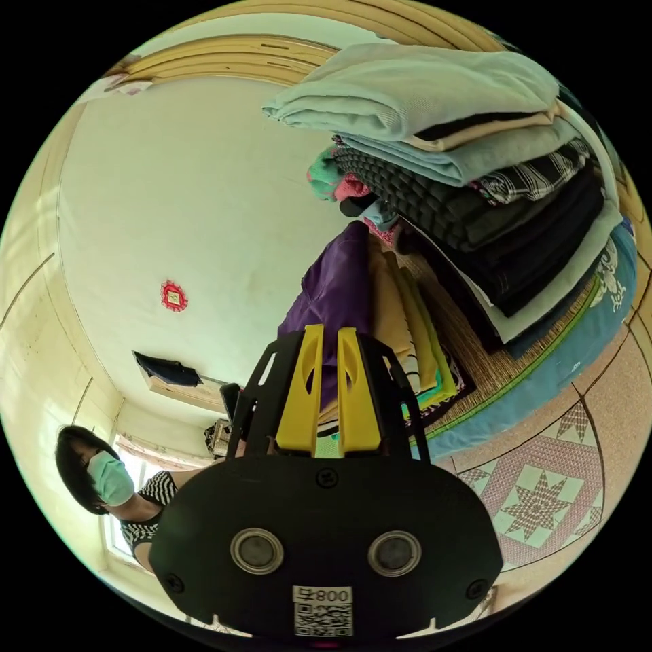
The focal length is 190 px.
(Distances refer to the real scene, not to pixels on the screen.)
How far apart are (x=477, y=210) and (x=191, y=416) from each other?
4058mm

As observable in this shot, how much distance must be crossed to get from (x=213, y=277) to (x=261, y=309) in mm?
389

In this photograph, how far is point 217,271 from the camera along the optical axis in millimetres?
1024

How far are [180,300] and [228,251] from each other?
0.57 m

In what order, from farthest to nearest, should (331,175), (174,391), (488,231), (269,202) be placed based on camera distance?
(174,391) → (269,202) → (331,175) → (488,231)

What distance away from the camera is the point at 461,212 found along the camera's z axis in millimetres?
133

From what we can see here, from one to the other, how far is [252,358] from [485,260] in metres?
1.75

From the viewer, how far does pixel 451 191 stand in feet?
0.43

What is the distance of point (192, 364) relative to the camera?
5.449ft

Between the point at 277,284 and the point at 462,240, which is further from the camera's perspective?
the point at 277,284

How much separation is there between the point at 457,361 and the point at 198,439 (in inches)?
166.47

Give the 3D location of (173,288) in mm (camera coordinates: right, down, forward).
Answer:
(-1084, -312, 1045)

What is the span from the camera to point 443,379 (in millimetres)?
261

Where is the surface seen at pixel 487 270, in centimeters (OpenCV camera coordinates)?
(17.9, -7.2, 16.6)

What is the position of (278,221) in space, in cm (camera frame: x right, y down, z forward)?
(-26.9, -58.7, 87.5)

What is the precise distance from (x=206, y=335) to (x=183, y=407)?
209.9 centimetres

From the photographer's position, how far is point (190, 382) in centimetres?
173.0

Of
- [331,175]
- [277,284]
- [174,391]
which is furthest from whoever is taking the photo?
[174,391]

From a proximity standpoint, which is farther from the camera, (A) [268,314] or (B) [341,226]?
(A) [268,314]

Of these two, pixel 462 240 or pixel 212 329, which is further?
pixel 212 329

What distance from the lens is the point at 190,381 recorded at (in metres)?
1.72

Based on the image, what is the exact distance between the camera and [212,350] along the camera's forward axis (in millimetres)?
1530

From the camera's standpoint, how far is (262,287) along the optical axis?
3.765ft
